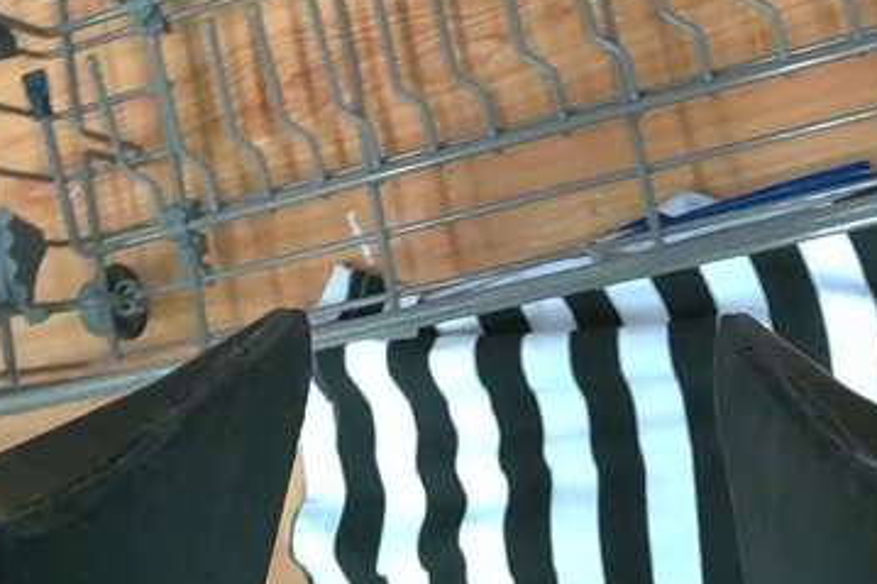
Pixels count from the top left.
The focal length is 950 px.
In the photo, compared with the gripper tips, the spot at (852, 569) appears lower.
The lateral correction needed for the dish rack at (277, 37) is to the left.
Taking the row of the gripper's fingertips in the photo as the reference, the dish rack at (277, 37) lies above it.
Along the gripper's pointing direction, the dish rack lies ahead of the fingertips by 26.7 centimeters.
